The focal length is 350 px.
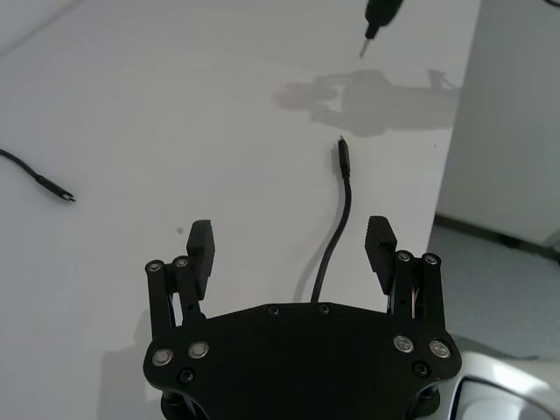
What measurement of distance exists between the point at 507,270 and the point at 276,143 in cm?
98.4

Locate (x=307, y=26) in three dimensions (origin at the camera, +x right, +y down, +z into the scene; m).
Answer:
(0.037, -0.243, 0.451)

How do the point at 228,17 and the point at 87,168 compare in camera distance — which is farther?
the point at 228,17

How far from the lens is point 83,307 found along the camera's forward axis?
10.81 inches

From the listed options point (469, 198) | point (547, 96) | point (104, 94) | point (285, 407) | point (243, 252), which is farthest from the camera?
point (469, 198)

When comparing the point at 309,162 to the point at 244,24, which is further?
the point at 244,24

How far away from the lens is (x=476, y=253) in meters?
1.039

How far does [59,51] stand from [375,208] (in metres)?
0.480

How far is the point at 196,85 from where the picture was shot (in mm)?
400

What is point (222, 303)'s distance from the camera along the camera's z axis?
0.251 metres

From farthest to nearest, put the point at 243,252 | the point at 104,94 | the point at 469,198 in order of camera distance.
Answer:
1. the point at 469,198
2. the point at 104,94
3. the point at 243,252

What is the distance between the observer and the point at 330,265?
256 millimetres

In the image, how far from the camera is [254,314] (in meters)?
0.117

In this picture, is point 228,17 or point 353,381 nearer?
point 353,381

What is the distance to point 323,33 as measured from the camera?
17.07 inches

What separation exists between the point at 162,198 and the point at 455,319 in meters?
0.903

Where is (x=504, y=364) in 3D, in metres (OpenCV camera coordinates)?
(0.386, 0.262, 0.584)

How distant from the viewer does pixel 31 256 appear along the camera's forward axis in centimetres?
29.8

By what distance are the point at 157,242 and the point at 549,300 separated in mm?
1103

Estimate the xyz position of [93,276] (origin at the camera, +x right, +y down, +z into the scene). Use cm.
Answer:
(-15.8, 5.5, 29.0)

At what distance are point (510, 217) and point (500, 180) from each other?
5.58 inches

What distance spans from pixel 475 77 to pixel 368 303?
719 mm

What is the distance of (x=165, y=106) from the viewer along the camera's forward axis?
1.248 feet
